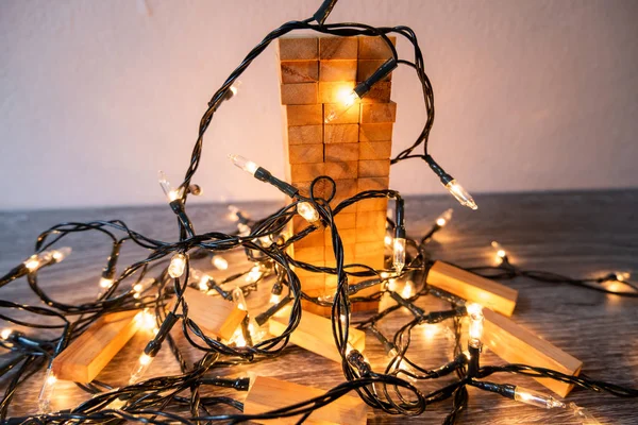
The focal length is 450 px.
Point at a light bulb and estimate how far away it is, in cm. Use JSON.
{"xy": [536, 398], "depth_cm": 24.2}
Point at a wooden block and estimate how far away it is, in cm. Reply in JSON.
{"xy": [527, 350], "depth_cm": 26.6}
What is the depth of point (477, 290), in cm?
31.1
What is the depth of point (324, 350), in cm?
27.3
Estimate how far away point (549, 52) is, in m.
0.384
